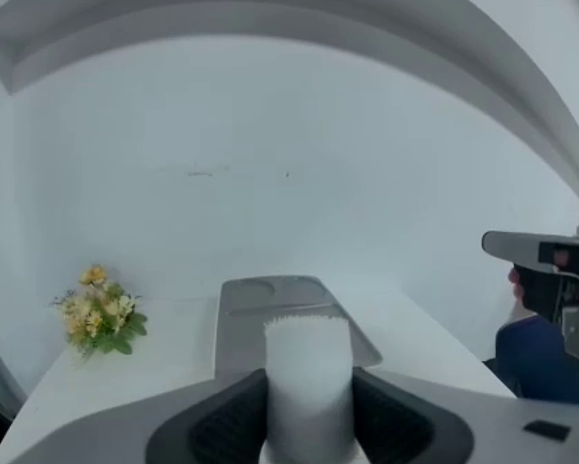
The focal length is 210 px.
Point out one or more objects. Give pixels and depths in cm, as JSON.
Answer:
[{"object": "white cylinder", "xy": [307, 389], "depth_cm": 8.3}]

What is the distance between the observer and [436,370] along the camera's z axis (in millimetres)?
263

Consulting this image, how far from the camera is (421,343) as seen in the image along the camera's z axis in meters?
0.332

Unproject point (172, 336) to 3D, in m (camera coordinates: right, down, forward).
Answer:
(-0.225, 0.190, 0.337)

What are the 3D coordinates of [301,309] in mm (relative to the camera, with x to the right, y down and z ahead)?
(19, 120, 310)

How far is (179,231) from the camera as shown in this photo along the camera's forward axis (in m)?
0.418

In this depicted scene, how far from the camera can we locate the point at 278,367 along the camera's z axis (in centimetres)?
9.0

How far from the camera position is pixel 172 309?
417 mm

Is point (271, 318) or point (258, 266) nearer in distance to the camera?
point (271, 318)

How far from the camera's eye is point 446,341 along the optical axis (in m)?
0.335

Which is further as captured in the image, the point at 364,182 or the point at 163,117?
the point at 364,182

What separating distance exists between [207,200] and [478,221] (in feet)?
2.536

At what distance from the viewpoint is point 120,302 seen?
322 millimetres

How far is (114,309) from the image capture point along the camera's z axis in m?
0.305

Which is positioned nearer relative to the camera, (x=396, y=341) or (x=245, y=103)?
(x=396, y=341)

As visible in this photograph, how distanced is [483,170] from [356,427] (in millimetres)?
759

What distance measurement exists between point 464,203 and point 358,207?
358 mm

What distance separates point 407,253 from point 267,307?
16.31 inches
